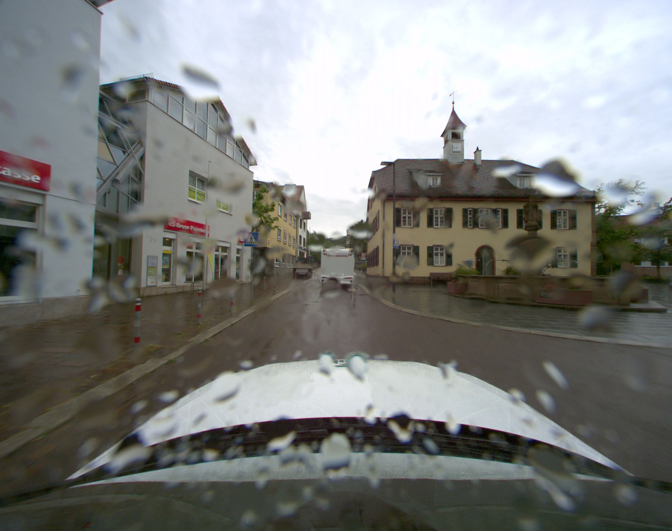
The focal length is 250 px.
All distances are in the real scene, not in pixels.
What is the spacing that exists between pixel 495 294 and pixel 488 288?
34 cm

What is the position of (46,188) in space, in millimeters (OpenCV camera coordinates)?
(-7355, -1865, 6281)

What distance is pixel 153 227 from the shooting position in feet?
37.7

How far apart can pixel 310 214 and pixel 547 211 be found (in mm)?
36559

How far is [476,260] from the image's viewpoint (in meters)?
20.2

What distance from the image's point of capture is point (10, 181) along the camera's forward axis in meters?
5.74

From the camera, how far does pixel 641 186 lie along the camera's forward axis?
2440 cm

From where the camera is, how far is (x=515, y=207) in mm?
20317

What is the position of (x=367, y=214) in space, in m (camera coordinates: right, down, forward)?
(3.30, -6.03, 31.25)

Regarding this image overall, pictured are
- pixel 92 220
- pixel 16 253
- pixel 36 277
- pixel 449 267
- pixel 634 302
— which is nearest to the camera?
pixel 16 253

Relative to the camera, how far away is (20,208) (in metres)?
6.19

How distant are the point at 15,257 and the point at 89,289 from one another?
162cm

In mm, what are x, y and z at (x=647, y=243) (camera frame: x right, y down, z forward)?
(35120, -2266, 28788)

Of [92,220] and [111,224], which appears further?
[111,224]

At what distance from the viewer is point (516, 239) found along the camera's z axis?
20242mm

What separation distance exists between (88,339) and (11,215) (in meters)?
3.51

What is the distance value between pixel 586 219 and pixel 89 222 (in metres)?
30.0

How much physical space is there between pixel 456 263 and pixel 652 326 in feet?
47.2

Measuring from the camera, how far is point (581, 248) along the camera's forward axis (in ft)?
66.1

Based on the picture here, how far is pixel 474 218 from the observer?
2036cm

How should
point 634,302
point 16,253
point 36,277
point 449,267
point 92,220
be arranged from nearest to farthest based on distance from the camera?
1. point 16,253
2. point 36,277
3. point 92,220
4. point 634,302
5. point 449,267

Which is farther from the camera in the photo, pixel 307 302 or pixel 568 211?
pixel 568 211

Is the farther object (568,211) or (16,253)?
(568,211)
